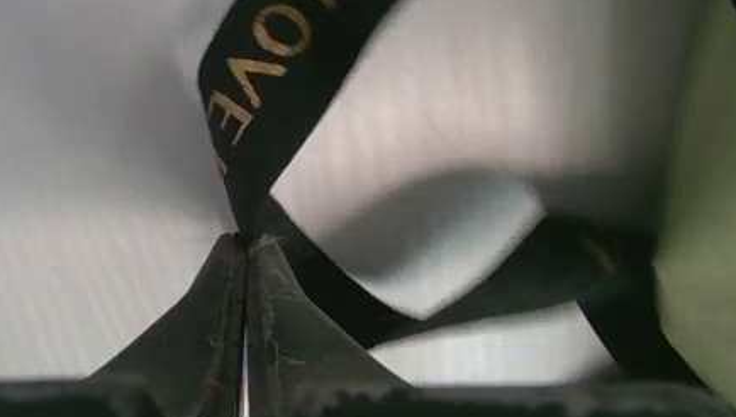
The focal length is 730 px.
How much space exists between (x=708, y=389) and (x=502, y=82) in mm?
89

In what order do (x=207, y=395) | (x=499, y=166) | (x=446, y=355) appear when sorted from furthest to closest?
(x=446, y=355) → (x=499, y=166) → (x=207, y=395)

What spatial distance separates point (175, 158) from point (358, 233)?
0.154 ft

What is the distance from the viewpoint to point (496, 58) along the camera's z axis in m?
0.152

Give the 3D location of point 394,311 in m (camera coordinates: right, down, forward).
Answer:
(0.005, 0.023, 0.173)

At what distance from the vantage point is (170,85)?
13.4 cm

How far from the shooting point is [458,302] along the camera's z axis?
0.574 feet

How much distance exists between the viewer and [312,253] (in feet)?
0.535

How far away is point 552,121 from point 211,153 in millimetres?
75

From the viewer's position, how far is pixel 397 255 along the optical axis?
176 mm

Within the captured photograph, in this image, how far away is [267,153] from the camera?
0.453 ft

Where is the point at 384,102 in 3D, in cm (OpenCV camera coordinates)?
(0.3, -2.2, 15.0)

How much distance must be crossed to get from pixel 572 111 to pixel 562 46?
0.054ft

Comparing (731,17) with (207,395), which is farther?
(731,17)

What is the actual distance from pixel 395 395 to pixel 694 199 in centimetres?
13.5

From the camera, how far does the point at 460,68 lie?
15.1cm

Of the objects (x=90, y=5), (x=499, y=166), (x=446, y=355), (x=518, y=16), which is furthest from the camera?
(x=446, y=355)

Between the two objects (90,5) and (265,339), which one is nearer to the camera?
(265,339)

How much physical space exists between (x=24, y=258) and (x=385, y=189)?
0.079 m

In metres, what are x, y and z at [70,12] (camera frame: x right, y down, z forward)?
(-0.052, -0.034, 0.120)

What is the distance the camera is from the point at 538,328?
8.08 inches

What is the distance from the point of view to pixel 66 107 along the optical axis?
13.0 centimetres

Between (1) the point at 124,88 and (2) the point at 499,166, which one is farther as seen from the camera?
(2) the point at 499,166
